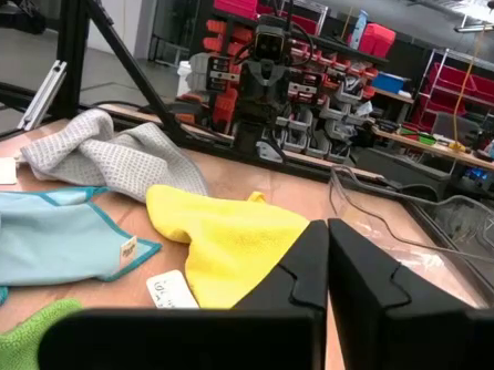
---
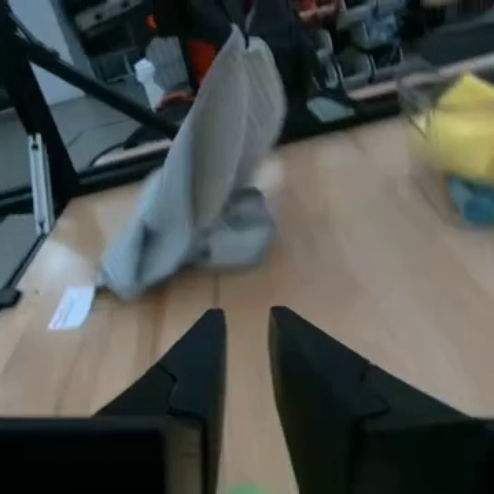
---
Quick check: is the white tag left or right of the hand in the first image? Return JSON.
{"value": "left"}
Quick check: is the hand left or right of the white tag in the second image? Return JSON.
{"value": "right"}
